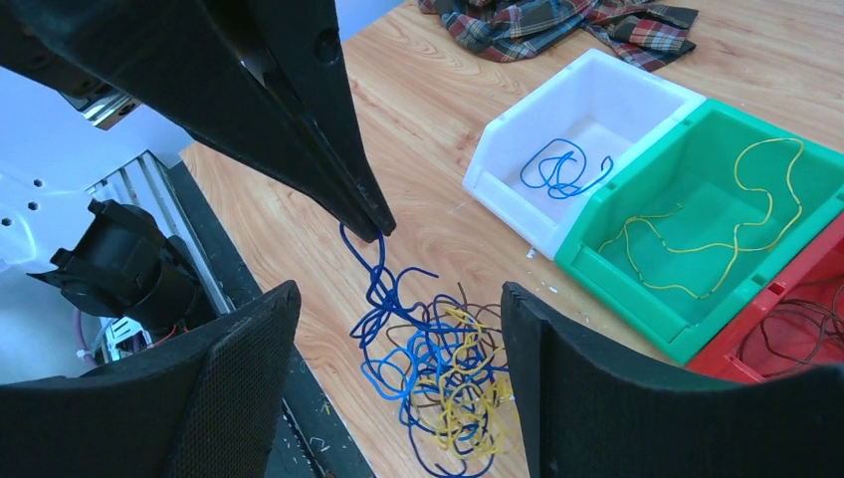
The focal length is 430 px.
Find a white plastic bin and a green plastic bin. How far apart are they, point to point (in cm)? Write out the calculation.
White plastic bin: pixel (605, 107), depth ≈ 44.2 cm
Green plastic bin: pixel (681, 171), depth ≈ 39.4 cm
Gap across the image ≈ 8.9 cm
Depth gap = 44.2 − 39.4 = 4.8 cm
Total distance = √(gap across the image² + depth gap²) = √(8.9² + 4.8²) = 10.1 cm
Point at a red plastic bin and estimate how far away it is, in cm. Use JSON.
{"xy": [795, 338], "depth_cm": 31.0}
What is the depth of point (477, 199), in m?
0.419
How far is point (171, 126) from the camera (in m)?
0.645
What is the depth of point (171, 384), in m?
0.071
